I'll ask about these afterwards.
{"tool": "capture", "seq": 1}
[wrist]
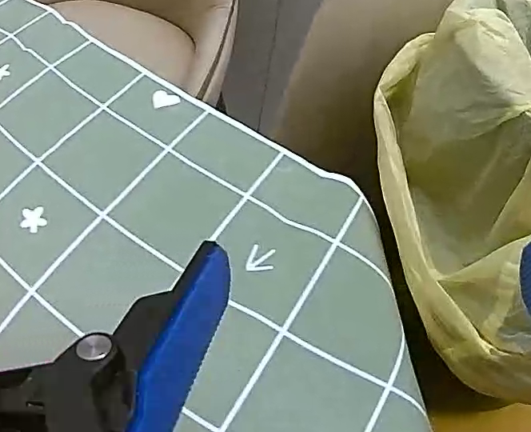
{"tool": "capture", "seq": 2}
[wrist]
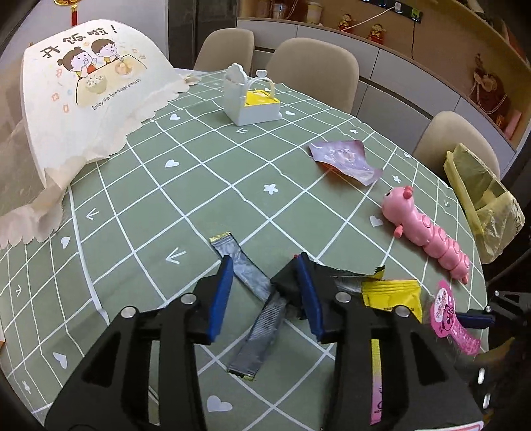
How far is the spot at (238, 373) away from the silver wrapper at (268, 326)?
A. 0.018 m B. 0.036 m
B.
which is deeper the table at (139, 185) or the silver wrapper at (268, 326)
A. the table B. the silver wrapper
A.
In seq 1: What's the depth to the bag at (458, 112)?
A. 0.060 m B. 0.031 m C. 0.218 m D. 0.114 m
C.
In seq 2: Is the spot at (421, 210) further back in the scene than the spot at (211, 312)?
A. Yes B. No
A.
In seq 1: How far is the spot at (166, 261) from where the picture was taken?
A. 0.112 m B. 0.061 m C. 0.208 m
C.
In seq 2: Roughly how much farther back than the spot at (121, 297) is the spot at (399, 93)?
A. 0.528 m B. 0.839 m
A.
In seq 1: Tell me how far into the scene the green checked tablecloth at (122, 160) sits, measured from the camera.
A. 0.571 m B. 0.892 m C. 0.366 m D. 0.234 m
D.
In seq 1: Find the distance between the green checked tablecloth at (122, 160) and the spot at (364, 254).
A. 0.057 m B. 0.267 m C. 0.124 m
C.
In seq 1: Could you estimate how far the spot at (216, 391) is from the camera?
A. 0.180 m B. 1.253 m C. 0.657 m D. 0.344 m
A.
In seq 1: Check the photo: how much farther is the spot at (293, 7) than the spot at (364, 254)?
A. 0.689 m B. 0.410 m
A.
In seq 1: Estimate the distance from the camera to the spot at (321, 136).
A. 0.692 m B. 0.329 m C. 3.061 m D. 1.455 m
B.
